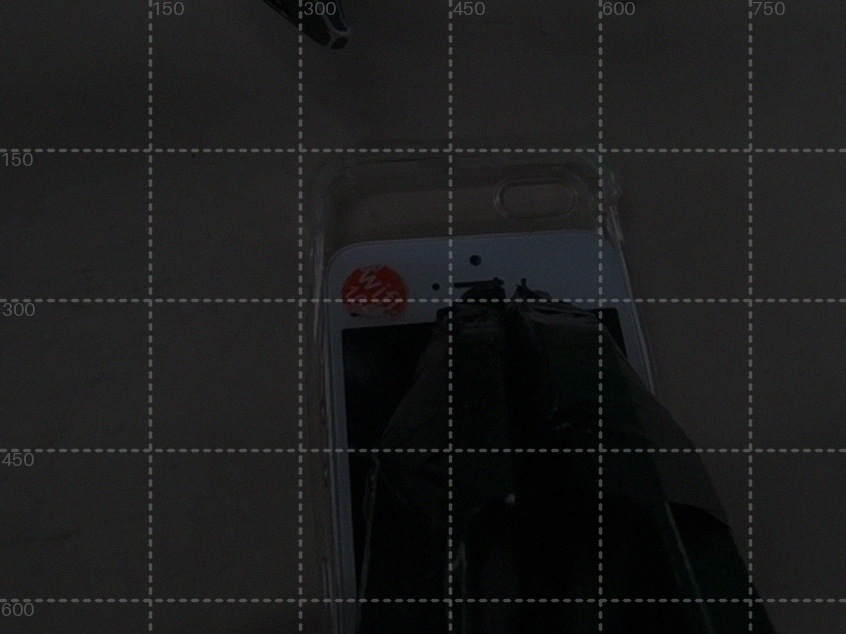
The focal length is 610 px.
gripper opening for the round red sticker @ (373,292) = 11 millimetres
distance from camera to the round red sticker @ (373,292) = 103 millimetres
